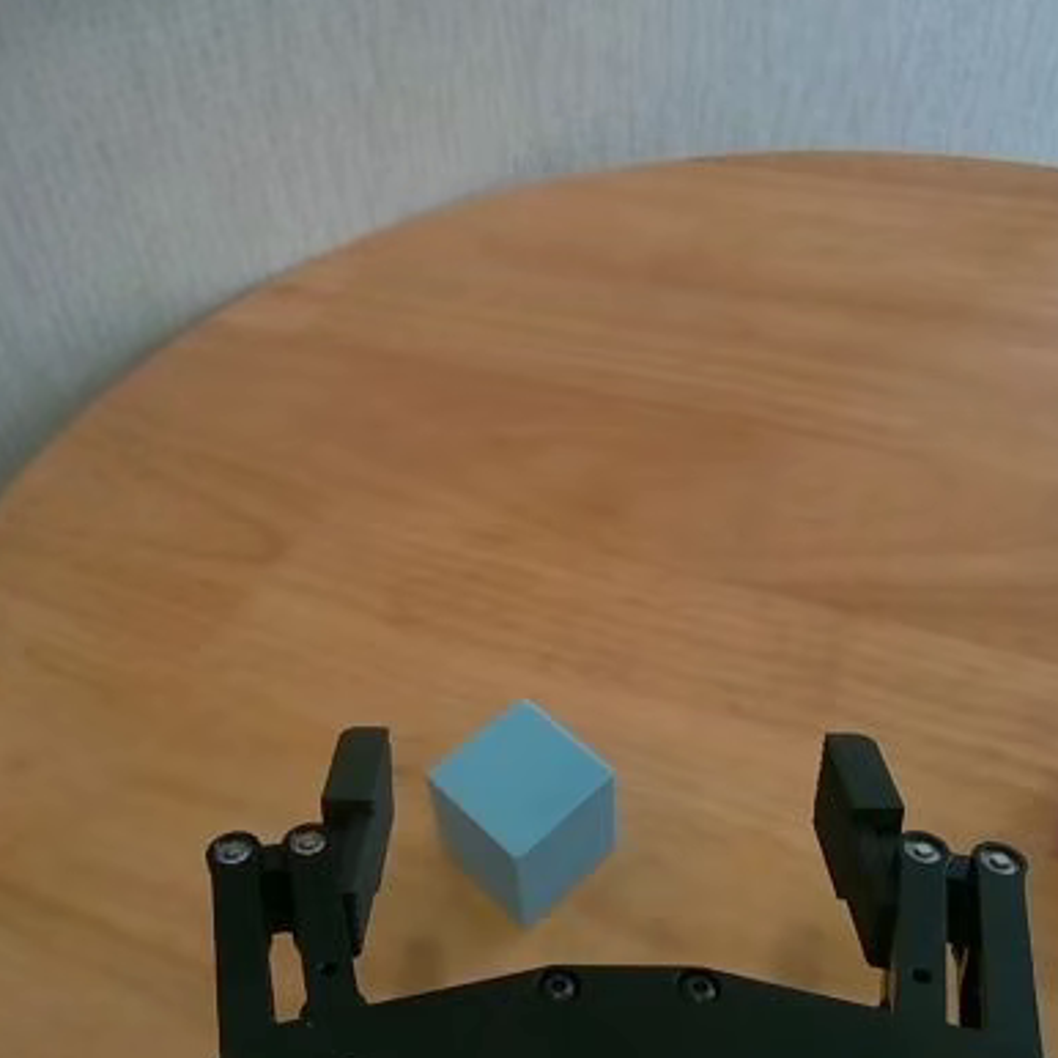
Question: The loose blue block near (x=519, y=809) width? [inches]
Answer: 1.7 in, roughly.

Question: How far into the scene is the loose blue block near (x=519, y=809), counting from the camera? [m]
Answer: Maybe 0.226 m.

